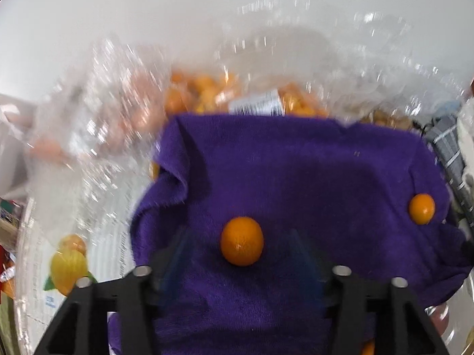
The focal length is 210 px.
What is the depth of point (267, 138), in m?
0.21
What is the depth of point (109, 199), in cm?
17.8
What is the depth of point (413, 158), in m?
0.21
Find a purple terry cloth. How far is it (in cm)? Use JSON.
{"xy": [326, 179], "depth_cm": 20.0}
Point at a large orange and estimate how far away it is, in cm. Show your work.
Position in the image: (242, 239)
Endpoints: (220, 241), (263, 241)
Apparent size = 263 - 220 = 43 px
Physical size ~ 3.1 cm
Depth = focal length * physical size / apparent size = 210 * 3.1 / 43 = 15.1 cm
